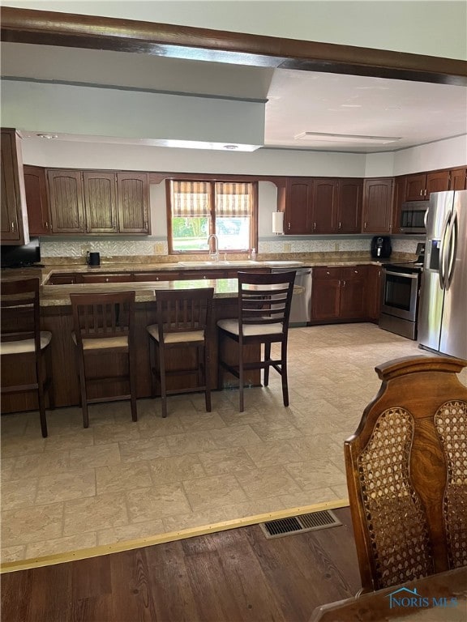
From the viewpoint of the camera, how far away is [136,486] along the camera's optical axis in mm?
2613

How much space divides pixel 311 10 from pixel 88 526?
2.50 meters

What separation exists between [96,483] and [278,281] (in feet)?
6.16

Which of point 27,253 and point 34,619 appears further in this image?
point 27,253

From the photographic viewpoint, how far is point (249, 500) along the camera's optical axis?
8.13ft

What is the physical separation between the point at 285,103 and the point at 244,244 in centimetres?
315

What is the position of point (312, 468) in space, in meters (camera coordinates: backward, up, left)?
(-2.82, -0.97, -0.48)

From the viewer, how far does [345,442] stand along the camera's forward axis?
3.61 feet

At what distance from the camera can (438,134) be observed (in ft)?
17.9

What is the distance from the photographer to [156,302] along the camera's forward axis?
3326 millimetres

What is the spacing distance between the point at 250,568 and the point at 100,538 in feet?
2.38

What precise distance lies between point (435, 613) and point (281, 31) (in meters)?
1.90

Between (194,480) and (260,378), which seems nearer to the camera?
(194,480)

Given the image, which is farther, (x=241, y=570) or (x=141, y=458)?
(x=141, y=458)

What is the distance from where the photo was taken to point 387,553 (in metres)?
1.12

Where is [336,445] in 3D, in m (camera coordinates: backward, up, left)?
(-3.12, -0.91, -0.70)

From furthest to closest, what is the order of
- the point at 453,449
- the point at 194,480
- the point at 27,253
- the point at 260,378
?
the point at 27,253
the point at 260,378
the point at 194,480
the point at 453,449

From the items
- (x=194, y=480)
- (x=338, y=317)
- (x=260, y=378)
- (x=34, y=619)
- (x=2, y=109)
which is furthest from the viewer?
(x=338, y=317)

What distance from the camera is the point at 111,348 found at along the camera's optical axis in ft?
10.8

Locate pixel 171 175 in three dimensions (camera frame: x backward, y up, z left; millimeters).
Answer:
(-6227, 1841, 841)

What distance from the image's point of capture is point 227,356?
4078mm

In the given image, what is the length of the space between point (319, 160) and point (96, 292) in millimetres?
4545

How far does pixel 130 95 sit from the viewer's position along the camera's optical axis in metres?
3.74
